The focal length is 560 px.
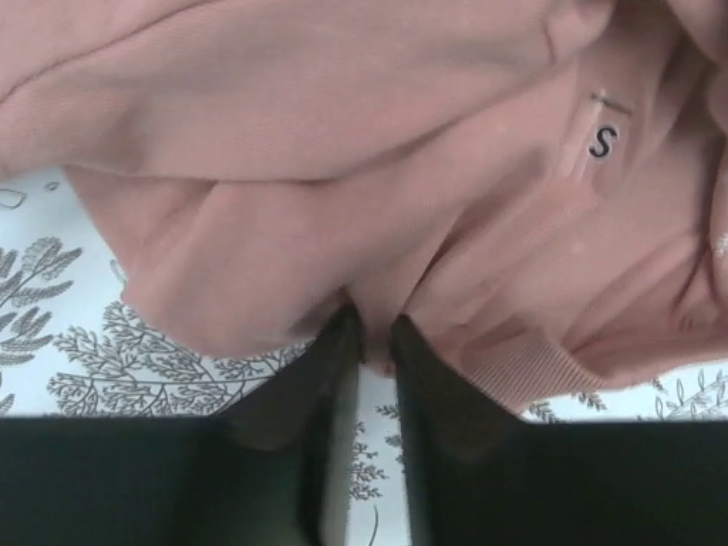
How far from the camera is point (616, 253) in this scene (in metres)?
0.14

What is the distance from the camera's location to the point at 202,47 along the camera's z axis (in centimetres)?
9.8

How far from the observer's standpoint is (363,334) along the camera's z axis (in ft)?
0.47

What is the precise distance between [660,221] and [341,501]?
100 millimetres

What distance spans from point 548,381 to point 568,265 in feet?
0.10

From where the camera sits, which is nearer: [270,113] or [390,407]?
[270,113]

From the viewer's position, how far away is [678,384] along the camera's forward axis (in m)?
0.16

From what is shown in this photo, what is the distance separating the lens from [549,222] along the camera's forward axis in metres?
0.13

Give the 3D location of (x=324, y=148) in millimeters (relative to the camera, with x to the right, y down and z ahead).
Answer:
(-8, -25, 111)

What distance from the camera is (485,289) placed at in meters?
0.14

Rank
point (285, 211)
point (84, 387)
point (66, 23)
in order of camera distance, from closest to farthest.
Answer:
1. point (66, 23)
2. point (285, 211)
3. point (84, 387)

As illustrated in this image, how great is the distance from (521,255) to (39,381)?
0.14 metres

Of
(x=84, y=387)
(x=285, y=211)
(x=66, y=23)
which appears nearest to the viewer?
(x=66, y=23)

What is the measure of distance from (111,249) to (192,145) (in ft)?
0.14

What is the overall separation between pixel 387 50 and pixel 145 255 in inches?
2.88

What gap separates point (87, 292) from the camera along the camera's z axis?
14.8 centimetres

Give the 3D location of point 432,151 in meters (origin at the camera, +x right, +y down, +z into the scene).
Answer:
(0.015, -0.026, 0.118)

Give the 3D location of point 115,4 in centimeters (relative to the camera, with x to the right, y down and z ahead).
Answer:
(-4.4, -4.8, 9.8)

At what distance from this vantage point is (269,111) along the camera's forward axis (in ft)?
0.35

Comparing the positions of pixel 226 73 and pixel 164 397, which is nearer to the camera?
pixel 226 73

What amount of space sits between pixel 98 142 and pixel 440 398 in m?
0.08

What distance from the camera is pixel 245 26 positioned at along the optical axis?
9.6 centimetres

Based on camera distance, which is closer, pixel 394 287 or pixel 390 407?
pixel 394 287
